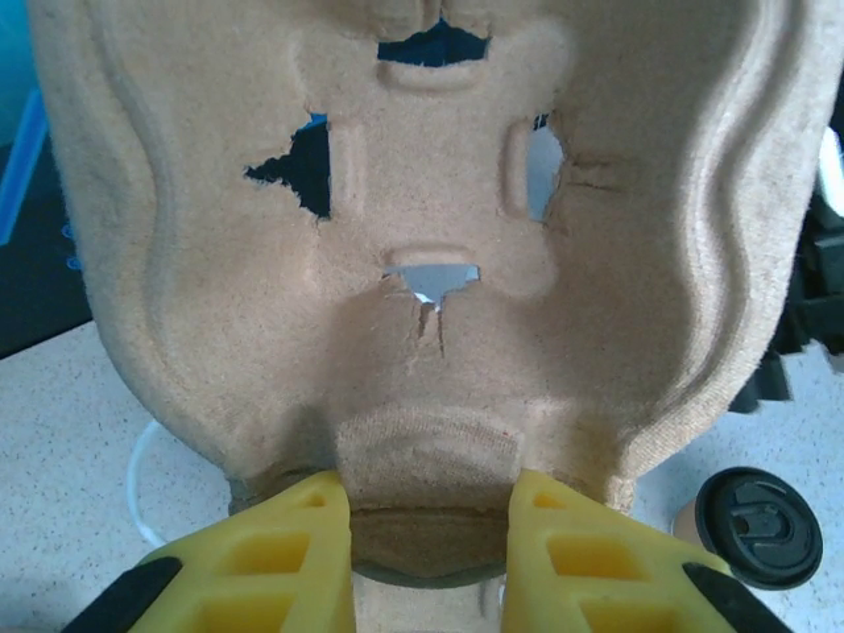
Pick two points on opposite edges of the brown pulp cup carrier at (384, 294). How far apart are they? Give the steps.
True size: about 10.4 cm
Edges: (87, 294), (782, 294)
Size in pixels = 782 - 87 = 695 px
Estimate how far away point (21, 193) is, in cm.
45.2
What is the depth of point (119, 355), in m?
0.079
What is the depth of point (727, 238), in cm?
7.4
